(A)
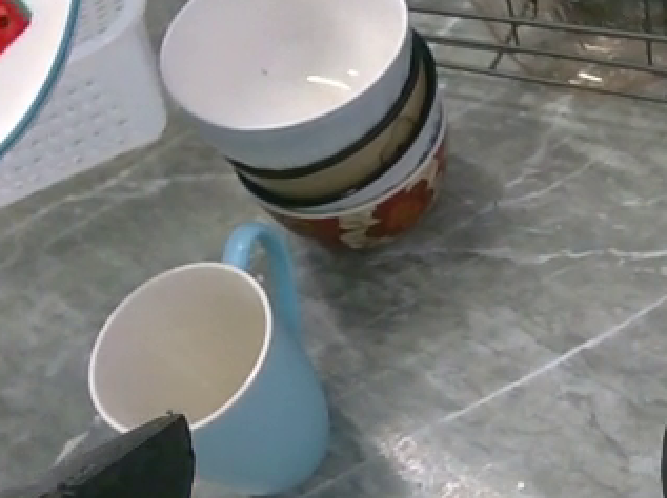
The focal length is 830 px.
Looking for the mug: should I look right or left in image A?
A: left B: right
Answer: A
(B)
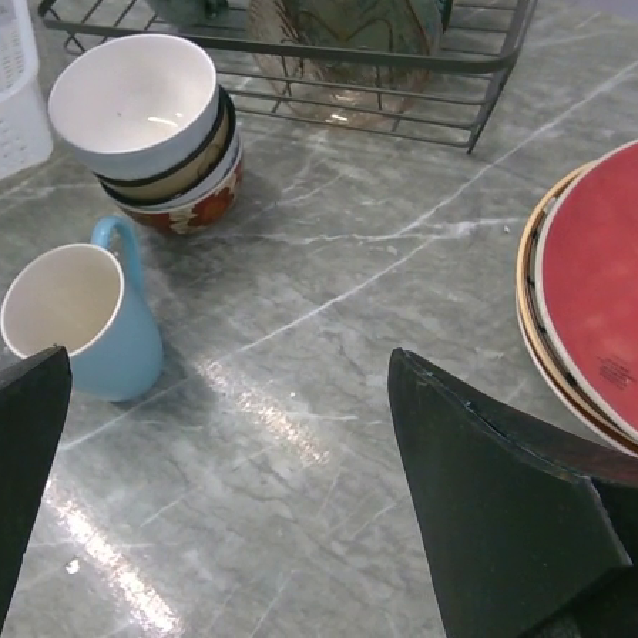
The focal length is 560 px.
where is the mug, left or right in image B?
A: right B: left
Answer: B
